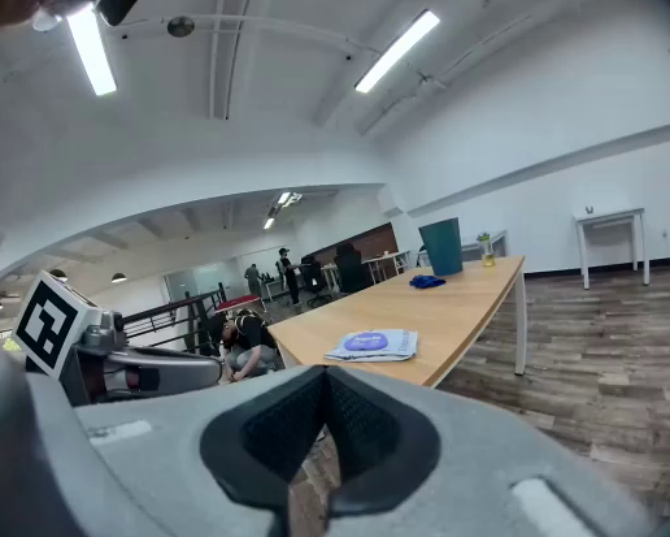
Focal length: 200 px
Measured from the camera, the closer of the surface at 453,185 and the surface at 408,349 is the surface at 408,349.
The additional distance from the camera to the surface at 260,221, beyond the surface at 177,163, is 347 centimetres.
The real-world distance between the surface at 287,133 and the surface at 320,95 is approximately 77 centimetres.
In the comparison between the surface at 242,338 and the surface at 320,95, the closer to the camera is the surface at 242,338.
